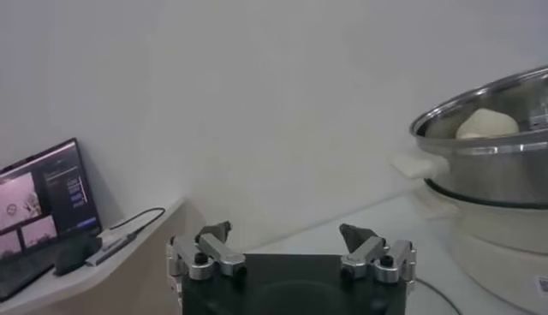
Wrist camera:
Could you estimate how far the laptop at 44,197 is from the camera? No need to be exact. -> 72 cm
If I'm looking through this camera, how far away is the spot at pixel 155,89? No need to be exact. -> 68 cm
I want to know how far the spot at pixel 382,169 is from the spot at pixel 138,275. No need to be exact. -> 71 cm
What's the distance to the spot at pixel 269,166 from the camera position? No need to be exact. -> 69 cm
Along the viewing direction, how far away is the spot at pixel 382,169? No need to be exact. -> 67 cm
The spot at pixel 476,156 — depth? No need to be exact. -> 28 cm
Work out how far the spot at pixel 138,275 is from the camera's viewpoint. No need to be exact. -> 78 cm
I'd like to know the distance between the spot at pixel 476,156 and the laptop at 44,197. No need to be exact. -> 92 cm
